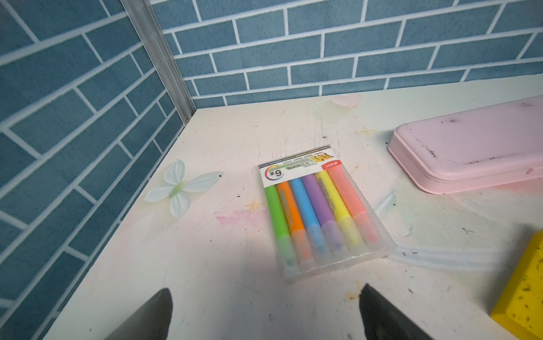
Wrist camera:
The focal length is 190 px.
Measured along the approach axis, the fingertips are short of the pink case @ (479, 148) by 5 inches.
Seen from the wrist camera, the pink case is offset from the fingertips by 8 inches right.
In the wrist camera frame, the gripper points at the pink case by going up.
